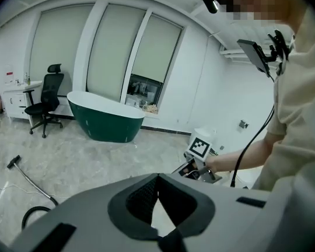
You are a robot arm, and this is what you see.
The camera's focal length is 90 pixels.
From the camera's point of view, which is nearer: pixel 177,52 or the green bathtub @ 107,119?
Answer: The green bathtub @ 107,119
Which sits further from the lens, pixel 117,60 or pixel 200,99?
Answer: Pixel 200,99
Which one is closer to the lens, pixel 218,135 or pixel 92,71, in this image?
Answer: Pixel 92,71
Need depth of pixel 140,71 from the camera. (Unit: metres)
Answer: About 1.69 m
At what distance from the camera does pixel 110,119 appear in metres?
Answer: About 1.12 m
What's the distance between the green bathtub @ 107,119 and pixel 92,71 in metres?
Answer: About 1.23 m
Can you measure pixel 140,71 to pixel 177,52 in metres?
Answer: About 0.87 m
